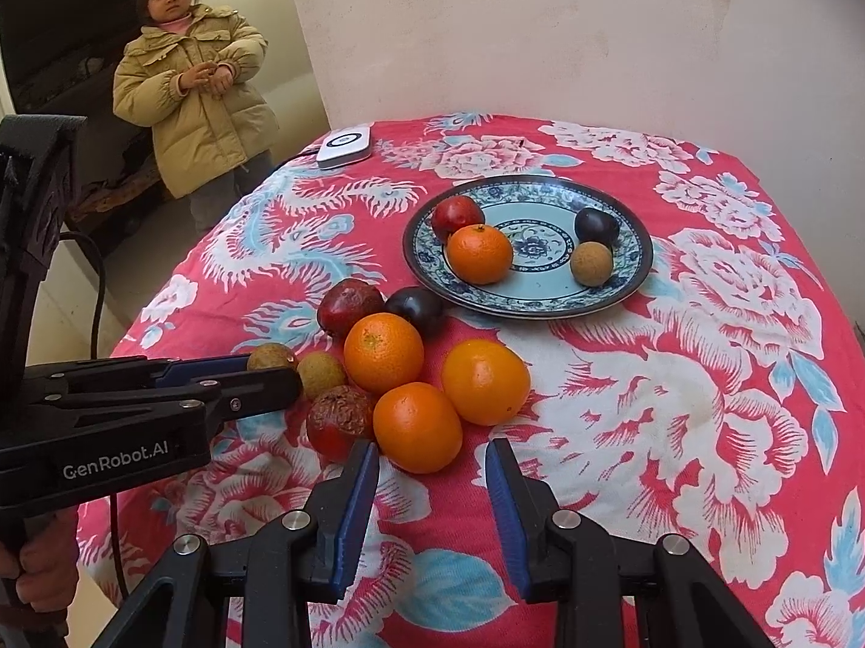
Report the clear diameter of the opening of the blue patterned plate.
14.0 cm
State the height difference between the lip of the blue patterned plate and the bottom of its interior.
1.2 cm
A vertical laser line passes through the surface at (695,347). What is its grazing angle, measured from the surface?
90 degrees
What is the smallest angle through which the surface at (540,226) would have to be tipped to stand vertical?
89 degrees
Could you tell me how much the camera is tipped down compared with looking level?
46 degrees
